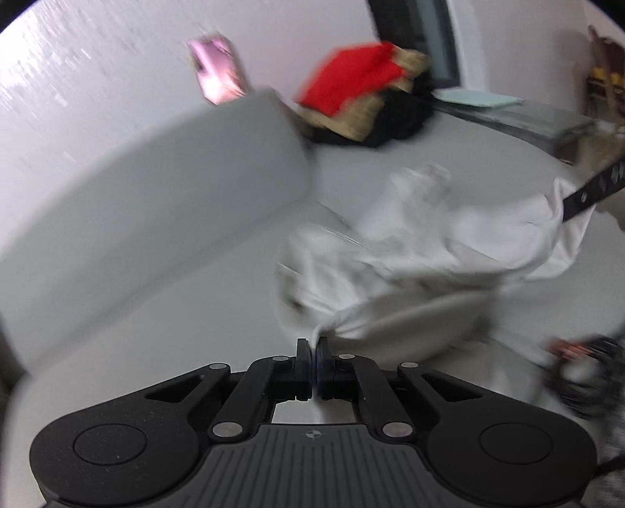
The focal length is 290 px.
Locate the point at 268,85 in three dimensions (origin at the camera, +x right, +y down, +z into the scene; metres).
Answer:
(-0.102, -0.402, 0.532)

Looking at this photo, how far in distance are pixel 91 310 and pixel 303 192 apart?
0.463 metres

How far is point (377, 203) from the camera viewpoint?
0.375m

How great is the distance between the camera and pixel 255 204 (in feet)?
1.588

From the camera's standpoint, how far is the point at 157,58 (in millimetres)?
405

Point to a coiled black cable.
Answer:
(586, 375)

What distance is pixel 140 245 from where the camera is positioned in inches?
17.33

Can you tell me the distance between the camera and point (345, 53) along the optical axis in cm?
43.5

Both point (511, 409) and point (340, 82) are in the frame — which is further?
point (340, 82)

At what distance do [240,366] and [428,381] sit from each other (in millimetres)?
224

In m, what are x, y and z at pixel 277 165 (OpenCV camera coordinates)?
(-0.066, -0.185, 0.483)

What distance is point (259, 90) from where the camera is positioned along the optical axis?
455mm

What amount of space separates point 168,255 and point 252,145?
0.239 meters

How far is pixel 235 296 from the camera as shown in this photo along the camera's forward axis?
358 mm

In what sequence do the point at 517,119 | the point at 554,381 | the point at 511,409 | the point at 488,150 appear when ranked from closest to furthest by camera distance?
the point at 511,409
the point at 554,381
the point at 488,150
the point at 517,119

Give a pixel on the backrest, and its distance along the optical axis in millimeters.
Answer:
[156, 188], 432 millimeters

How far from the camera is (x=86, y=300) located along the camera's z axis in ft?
1.383

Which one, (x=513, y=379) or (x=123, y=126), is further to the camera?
(x=123, y=126)

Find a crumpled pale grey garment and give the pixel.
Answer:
(410, 250)

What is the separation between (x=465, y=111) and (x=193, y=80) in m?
0.650

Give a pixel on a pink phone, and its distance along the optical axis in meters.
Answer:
[219, 78], 0.470 meters
